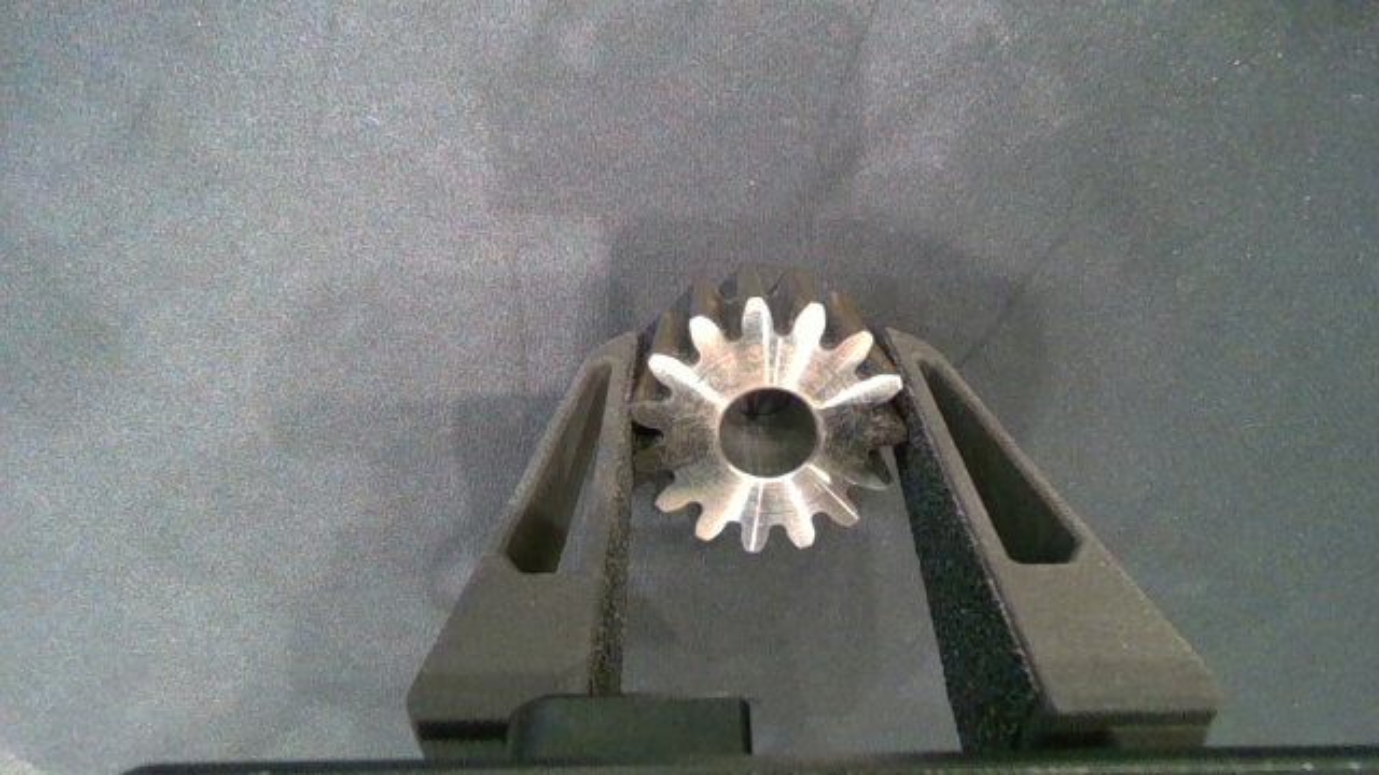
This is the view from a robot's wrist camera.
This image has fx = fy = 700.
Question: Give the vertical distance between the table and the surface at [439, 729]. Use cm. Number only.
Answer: 7.4

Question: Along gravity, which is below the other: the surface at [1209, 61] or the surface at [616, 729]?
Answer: surface at [1209, 61]

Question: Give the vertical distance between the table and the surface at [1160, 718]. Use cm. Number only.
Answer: 7.3

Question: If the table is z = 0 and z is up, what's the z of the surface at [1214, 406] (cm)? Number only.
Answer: 0.0

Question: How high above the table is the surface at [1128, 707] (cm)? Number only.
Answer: 7.3

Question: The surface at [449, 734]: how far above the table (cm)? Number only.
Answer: 7.3

